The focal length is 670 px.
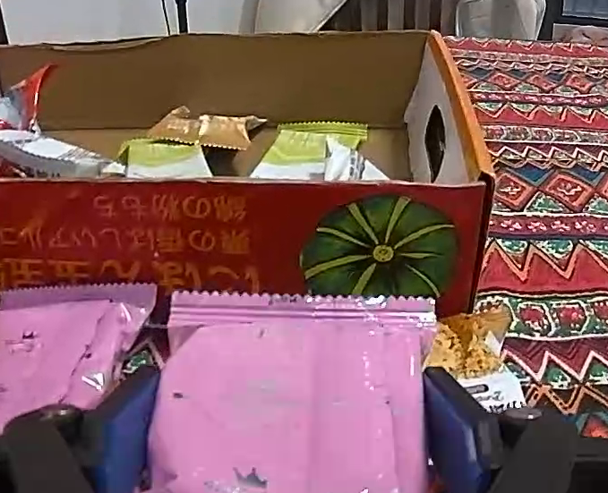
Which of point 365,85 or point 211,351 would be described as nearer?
point 211,351

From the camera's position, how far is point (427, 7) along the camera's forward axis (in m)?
1.171

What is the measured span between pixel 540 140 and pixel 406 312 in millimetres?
336

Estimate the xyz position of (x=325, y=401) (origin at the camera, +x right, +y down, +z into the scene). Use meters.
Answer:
(0.004, 0.030, 0.126)

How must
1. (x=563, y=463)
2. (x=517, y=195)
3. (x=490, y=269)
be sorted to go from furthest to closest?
1. (x=517, y=195)
2. (x=490, y=269)
3. (x=563, y=463)

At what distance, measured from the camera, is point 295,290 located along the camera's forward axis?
0.260m

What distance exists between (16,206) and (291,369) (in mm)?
164

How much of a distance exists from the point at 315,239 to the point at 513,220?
148 mm

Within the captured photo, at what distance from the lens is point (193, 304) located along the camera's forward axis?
153 mm

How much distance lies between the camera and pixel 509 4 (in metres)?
1.089

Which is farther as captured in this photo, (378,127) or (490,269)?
(378,127)

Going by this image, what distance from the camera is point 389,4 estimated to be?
46.71 inches

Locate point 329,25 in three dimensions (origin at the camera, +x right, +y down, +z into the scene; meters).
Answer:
(0.048, -0.419, 1.217)

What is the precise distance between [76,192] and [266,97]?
23.3 cm

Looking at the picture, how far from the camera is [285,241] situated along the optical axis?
24.7 cm

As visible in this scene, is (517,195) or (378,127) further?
(378,127)

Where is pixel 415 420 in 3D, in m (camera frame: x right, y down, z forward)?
(0.021, 0.032, 0.120)

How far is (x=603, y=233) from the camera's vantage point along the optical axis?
13.06 inches

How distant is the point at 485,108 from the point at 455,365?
32.8cm

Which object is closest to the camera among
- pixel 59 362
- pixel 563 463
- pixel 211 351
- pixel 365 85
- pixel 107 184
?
pixel 563 463

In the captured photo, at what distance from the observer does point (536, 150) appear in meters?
0.426

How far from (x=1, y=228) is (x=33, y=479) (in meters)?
0.207

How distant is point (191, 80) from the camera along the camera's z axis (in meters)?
0.450
